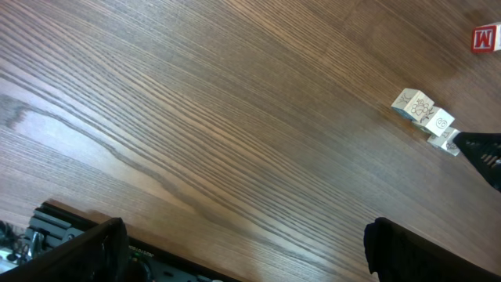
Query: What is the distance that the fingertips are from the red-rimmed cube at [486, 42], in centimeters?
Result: 40.1 cm.
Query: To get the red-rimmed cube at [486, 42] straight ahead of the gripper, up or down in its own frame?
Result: Up.
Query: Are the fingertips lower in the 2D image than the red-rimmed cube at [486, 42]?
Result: Yes.
